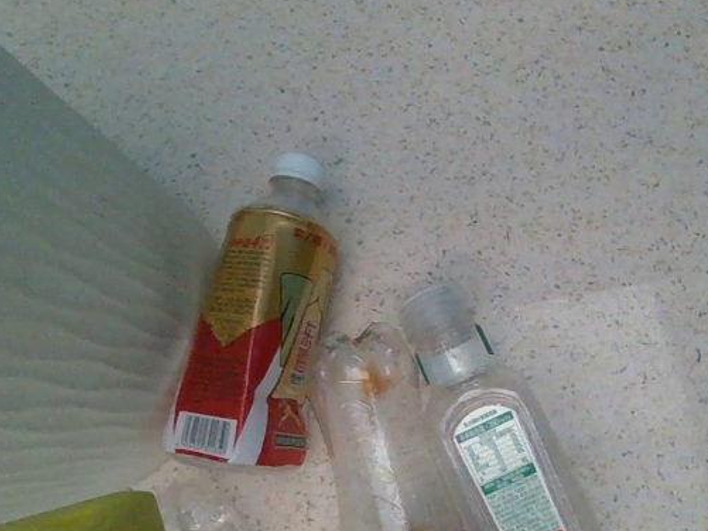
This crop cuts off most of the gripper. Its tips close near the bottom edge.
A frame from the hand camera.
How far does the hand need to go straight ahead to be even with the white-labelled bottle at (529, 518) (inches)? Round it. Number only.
4
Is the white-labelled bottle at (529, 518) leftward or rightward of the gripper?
right
